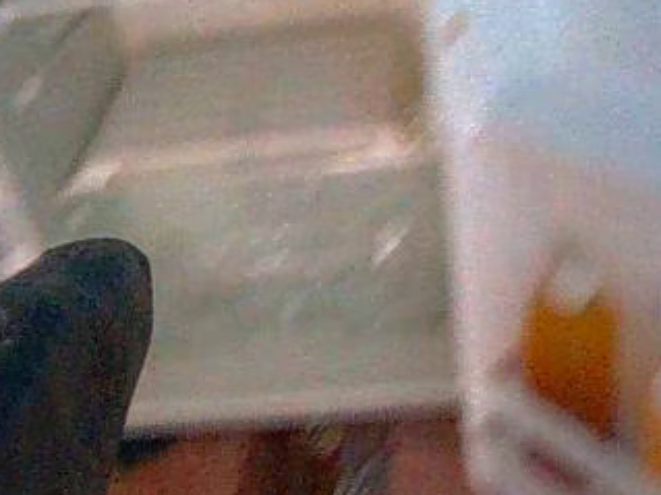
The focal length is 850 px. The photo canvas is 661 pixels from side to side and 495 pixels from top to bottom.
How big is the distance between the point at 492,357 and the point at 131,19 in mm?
567

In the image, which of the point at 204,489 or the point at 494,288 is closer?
the point at 494,288

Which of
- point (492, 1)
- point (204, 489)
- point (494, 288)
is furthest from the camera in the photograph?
point (204, 489)

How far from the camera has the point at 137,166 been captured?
779 millimetres

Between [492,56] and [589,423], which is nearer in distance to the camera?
[492,56]

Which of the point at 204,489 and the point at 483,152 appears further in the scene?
the point at 204,489

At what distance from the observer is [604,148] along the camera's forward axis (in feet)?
1.482

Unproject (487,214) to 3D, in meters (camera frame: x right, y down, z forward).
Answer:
(0.100, -0.021, 0.537)

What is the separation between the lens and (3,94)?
701 mm

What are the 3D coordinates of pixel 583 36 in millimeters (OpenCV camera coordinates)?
(141, -119, 465)

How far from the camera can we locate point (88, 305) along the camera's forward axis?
8.1 centimetres

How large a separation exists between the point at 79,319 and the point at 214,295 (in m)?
0.835

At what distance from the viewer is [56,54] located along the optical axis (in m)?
0.784

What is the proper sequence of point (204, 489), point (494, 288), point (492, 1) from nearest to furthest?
point (492, 1) < point (494, 288) < point (204, 489)

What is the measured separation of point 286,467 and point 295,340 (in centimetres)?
17.5

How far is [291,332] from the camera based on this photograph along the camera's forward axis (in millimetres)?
926

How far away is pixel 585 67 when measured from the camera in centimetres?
47.3

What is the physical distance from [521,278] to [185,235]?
39.5 centimetres

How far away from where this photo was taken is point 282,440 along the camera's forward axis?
3.259 ft

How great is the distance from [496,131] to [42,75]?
45.5cm

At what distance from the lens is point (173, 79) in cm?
87.8

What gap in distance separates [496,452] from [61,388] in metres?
0.628

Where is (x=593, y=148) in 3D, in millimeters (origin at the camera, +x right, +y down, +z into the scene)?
(143, -54, 454)
